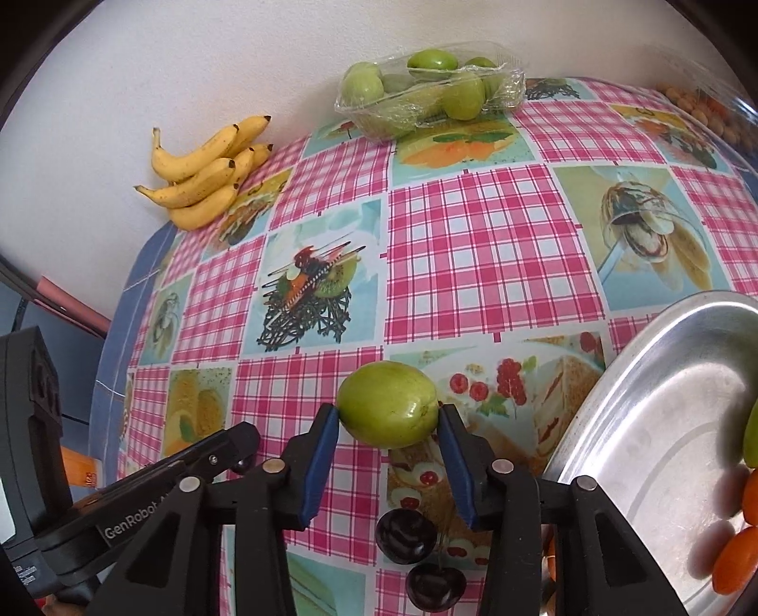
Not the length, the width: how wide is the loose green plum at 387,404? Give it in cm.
4.3 cm

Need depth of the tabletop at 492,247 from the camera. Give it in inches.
6.3 in

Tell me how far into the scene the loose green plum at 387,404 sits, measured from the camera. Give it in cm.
10.7 cm

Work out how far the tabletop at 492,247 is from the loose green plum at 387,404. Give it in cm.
11.4 cm

